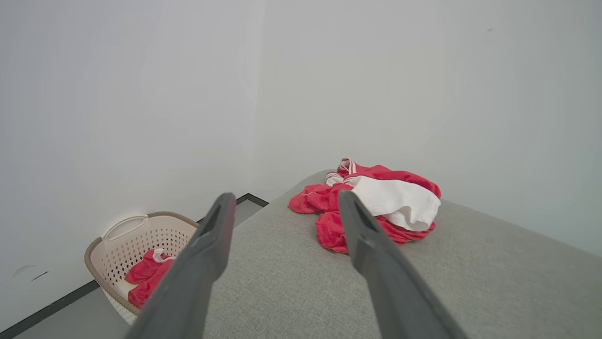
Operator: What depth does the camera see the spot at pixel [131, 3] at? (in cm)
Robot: 46.8
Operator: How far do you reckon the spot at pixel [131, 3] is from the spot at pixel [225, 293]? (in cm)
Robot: 56.0
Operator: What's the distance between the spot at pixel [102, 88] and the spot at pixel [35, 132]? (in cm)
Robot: 13.8
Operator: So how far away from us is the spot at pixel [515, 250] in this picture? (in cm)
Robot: 39.9
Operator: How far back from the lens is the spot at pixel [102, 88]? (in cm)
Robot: 48.2
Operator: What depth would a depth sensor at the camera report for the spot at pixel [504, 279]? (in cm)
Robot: 33.6
